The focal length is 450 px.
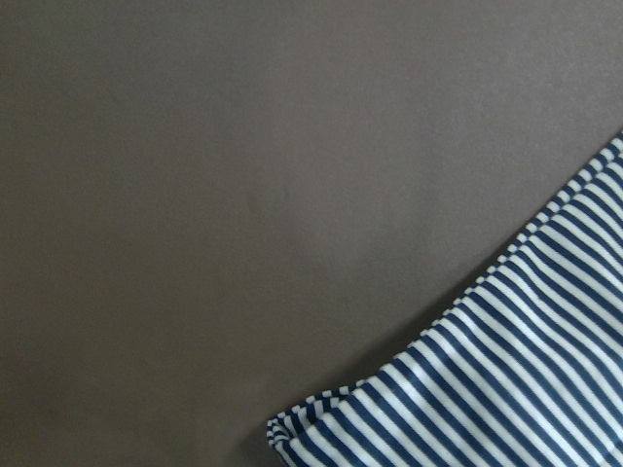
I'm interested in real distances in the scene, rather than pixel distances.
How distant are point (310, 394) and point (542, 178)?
123 mm

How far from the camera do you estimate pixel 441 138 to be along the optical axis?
0.575 ft

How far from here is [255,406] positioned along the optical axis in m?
0.165

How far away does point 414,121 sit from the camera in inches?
6.88

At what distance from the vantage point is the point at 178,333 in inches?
6.46

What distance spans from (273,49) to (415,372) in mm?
131

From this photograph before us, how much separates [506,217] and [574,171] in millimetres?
34

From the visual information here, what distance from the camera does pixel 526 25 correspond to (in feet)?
0.592

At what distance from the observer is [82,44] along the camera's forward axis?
0.165 meters

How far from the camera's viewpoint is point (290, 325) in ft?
0.550

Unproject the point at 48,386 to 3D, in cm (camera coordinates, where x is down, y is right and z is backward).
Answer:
(5.3, -9.3, -15.9)

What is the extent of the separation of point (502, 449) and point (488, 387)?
0.074 ft

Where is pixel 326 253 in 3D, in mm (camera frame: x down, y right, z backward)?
(6, 5, -170)

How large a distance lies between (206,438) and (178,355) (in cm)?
3.1

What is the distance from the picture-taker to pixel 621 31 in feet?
0.602

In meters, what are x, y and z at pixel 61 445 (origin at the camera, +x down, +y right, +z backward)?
(0.074, -0.088, -0.159)

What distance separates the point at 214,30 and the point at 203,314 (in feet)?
0.346

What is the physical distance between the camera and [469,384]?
0.165m
